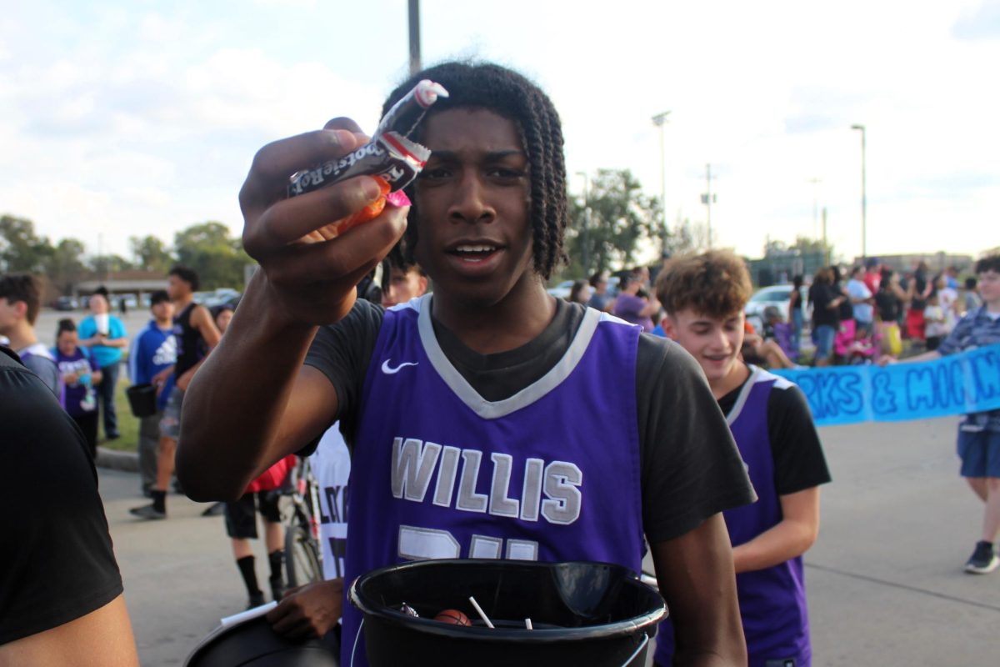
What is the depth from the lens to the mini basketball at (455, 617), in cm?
118.5
